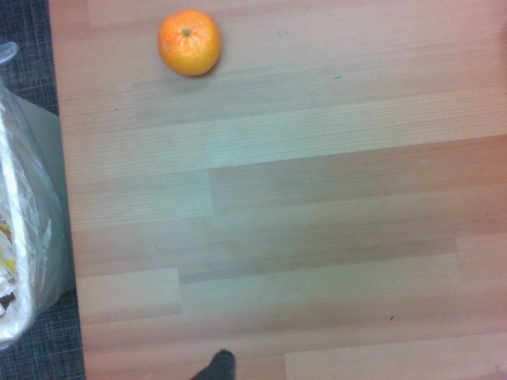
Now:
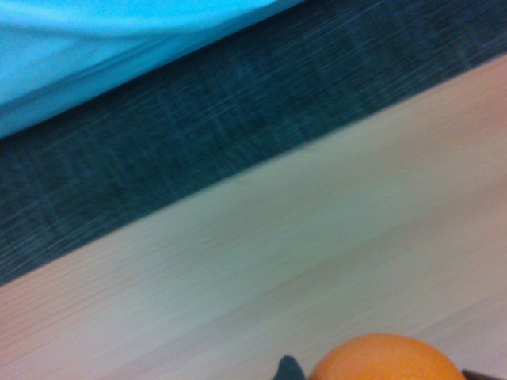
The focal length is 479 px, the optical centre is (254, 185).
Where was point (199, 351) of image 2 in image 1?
[256, 19]
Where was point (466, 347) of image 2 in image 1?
[403, 69]
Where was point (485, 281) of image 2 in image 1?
[428, 36]
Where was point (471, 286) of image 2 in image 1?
[419, 36]
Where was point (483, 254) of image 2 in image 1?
[433, 21]
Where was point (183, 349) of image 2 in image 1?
[248, 15]
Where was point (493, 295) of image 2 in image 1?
[430, 46]
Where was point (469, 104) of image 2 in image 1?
out of view
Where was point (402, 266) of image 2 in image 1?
[384, 12]
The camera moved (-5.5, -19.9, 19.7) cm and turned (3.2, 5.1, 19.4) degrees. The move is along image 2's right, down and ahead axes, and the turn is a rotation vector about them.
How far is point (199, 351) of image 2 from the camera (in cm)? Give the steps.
Same point in image 1: (256, 19)
Lens distortion: small
With the camera's turn undone = (256, 19) rotated by (-3.2, -5.1, -19.4) degrees = (164, 62)
Disparity in y = 62 - 351 = -289 px
Pixels from centre = 62 - 185 = -123 px
Depth = (focal length * move down - pixels from centre * move ahead) / disparity = (479 * (-19.9) - (-123) * 19.7) / (-289) = (-9532.1 - (-2423.1)) / (-289) = -7109 / (-289) = 24.6 cm
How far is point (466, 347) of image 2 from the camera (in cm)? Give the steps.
Same point in image 1: (403, 69)
Lens distortion: small
With the camera's turn undone = (403, 69) rotated by (-3.2, -5.1, -19.4) degrees = (316, 64)
Disparity in y = 64 - 347 = -283 px
Pixels from centre = 64 - 185 = -121 px
Depth = (focal length * move down - pixels from centre * move ahead) / disparity = (479 * (-19.9) - (-121) * 19.7) / (-283) = (-9532.1 - (-2383.7)) / (-283) = -7148.4 / (-283) = 25.3 cm
